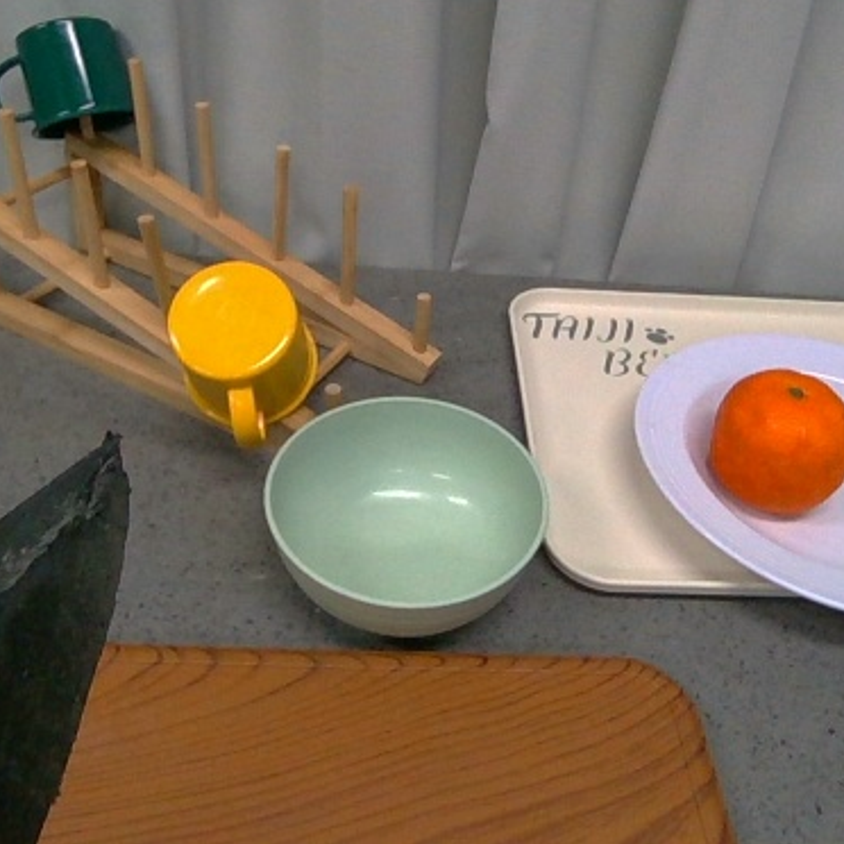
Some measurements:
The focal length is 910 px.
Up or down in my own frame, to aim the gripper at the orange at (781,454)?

Shift down.

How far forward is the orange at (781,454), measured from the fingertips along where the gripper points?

Still 0.294 m.

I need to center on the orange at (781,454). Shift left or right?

Hmm, right.

